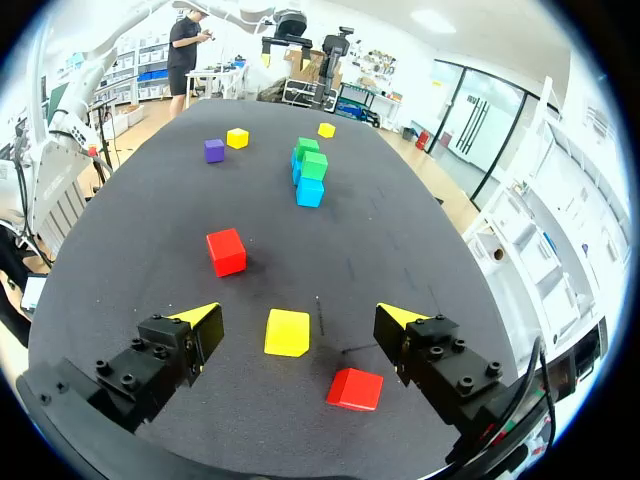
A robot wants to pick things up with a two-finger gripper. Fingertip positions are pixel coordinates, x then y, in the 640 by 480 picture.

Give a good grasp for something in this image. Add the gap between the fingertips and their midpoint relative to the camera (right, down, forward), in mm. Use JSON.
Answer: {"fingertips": [[201, 265], [251, 251]], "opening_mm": 52, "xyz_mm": [-78, 25, 195]}

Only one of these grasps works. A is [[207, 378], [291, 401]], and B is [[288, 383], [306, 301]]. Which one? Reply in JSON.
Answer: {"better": "B", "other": "misses"}

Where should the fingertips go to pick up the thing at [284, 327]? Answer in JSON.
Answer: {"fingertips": [[252, 333], [315, 340]]}

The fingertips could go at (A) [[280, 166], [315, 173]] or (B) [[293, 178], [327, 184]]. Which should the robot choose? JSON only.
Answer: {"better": "B", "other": "finger_hits_object"}

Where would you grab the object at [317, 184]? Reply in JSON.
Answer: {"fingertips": [[291, 176], [328, 182]]}

